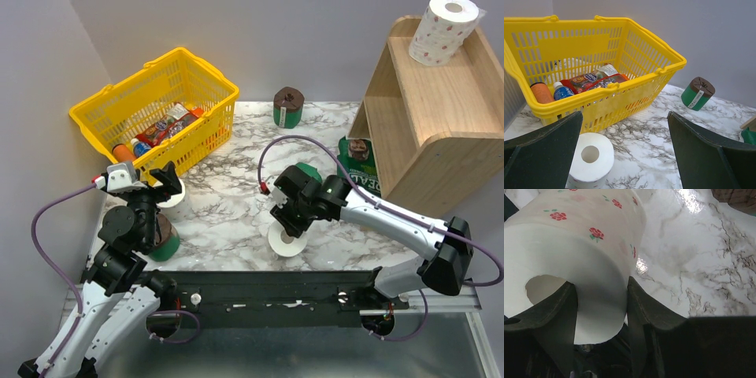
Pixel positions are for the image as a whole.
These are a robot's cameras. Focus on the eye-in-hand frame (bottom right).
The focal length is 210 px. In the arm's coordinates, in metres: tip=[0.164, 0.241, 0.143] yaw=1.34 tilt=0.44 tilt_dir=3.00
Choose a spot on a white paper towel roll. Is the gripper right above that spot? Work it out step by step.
White paper towel roll: at (572, 225)
Where the gripper would land: (602, 280)
Gap right in the image ≈ -0.013 m
Gap up in the image ≈ 0.047 m
Image right, in the arm's axes = (cos(yaw), sin(yaw)) = (cos(1.34), sin(1.34)) = (0.229, 0.973)
Image up, in the arm's axes = (-sin(yaw), cos(yaw)) = (-0.973, 0.229)
Move = gap right × image right + gap up × image up = -0.013 × (0.229, 0.973) + 0.047 × (-0.973, 0.229) = (-0.049, -0.002) m
New position = tip + move = (0.164, 0.241) + (-0.049, -0.002) = (0.115, 0.239) m
Length of the move = √((-0.049)² + (-0.002)²) = 0.049 m
Lined up (within 0.02 m)? 0.049 ≥ 0.02, so no
